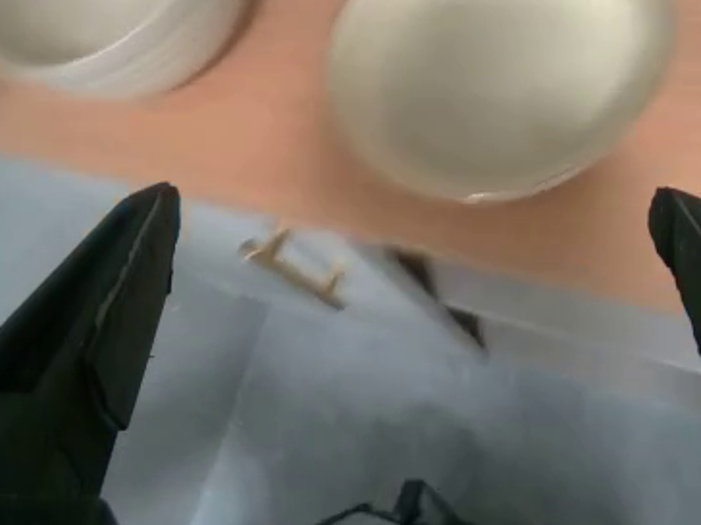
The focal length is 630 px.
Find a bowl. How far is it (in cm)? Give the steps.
Pixel: (505, 25)
Opposite edges: (328, 77), (673, 28)
Apparent span = sqrt((673 - 328)^2 + (77 - 28)^2) = 348 px
Real span ≈ 14.8 cm
Depth = focal length * real span / apparent span = 630 * 14.8 / 348 = 26.8 cm
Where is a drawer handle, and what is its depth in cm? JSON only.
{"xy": [326, 285], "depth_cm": 48.0}
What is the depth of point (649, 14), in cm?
26.0
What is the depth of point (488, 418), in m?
0.978
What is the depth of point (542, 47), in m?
0.285
